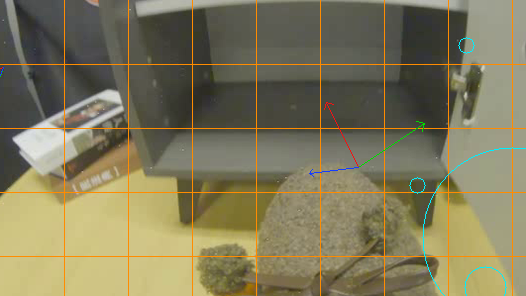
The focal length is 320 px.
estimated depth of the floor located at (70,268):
34.9cm.
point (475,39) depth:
22.0cm.
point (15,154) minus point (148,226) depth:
34.1cm.
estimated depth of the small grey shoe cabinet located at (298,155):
35.9cm.
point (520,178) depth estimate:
17.2cm.
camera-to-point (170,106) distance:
40.3cm.
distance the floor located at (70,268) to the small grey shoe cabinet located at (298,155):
35.6cm.
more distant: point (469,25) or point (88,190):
Point (88,190).
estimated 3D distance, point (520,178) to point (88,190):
61.1cm.
